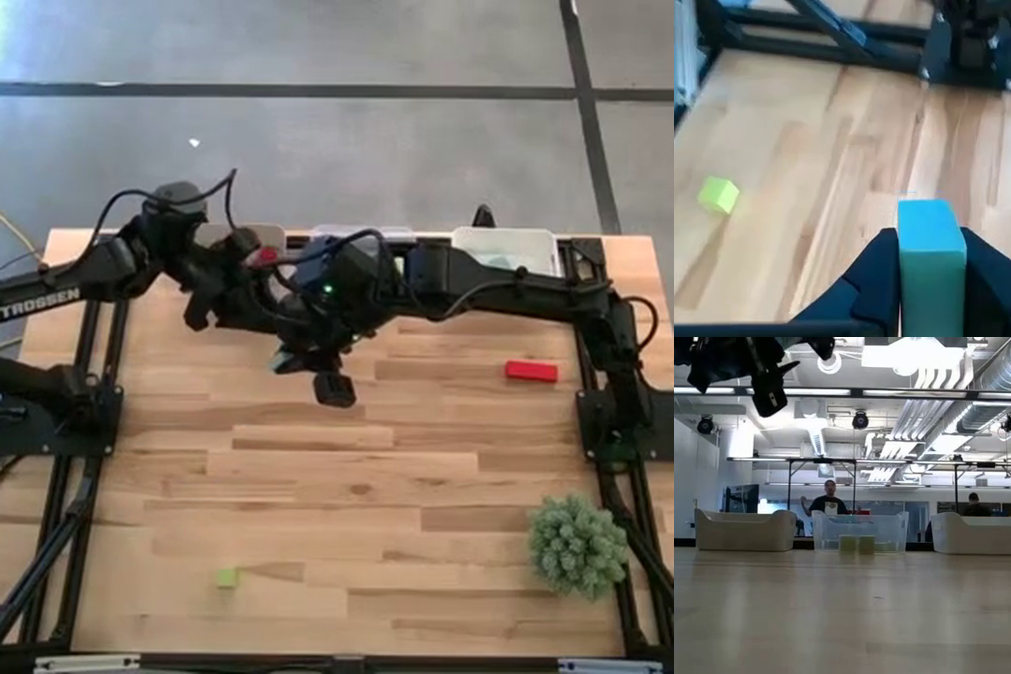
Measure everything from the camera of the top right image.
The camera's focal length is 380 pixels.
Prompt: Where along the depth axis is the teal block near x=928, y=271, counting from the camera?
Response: 8.2 centimeters

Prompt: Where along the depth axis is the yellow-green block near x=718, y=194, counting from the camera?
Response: 41.9 centimeters

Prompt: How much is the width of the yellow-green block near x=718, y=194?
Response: 3.7 centimeters

